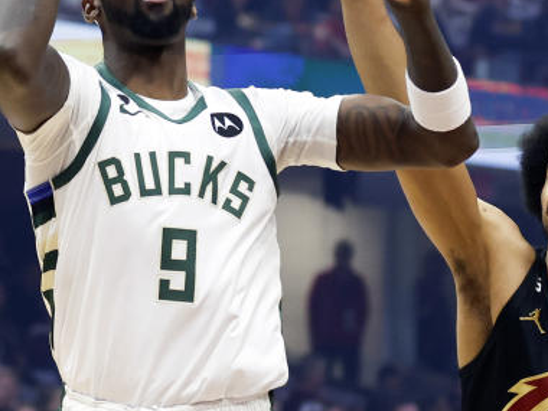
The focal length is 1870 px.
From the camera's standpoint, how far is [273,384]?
12.6 ft

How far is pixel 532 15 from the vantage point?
16501 mm

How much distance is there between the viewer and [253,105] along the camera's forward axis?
402 centimetres

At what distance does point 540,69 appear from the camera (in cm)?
1501

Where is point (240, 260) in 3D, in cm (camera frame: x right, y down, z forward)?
(-7, 11, 382)

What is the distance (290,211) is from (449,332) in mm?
1814

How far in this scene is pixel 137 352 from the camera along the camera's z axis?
3.73 metres

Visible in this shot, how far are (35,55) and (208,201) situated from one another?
0.49 m

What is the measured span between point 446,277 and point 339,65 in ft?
13.1

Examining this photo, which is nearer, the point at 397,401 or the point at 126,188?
the point at 126,188

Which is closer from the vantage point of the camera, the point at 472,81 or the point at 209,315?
the point at 209,315

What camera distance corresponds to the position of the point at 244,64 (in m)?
13.6

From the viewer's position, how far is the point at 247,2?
47.5ft

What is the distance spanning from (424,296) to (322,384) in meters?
3.52

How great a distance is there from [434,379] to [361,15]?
11.7m

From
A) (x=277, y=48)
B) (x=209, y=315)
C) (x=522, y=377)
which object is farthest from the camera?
(x=277, y=48)

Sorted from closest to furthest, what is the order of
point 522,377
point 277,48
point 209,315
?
point 209,315, point 522,377, point 277,48

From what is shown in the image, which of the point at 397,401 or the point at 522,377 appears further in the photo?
the point at 397,401

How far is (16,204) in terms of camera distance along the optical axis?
51.3 feet

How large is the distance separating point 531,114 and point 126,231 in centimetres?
1138

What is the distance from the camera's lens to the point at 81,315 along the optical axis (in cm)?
376

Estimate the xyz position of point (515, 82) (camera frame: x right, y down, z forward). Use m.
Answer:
(1.92, -0.97, 14.75)

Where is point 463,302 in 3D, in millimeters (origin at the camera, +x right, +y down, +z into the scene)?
(481, 245, 4740)
